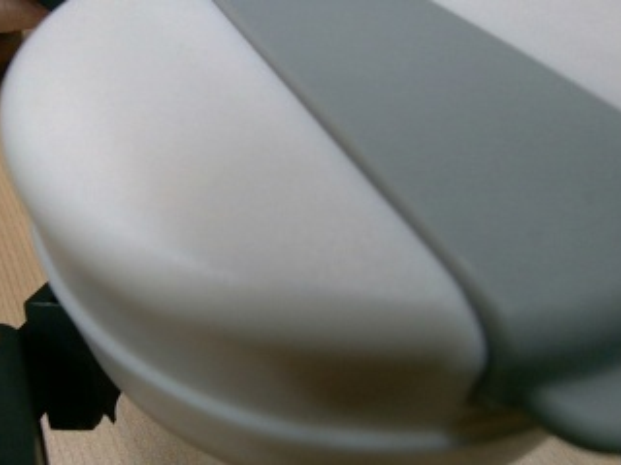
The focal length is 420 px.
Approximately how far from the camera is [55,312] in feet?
0.243

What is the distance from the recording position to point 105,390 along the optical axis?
7.8cm

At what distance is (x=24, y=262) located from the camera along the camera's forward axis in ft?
0.541

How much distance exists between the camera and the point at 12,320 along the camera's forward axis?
148mm

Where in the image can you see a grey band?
(495, 173)

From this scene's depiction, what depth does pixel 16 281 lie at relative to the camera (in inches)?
6.24

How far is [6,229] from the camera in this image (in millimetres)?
175

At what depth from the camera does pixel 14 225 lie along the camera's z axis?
0.580 feet
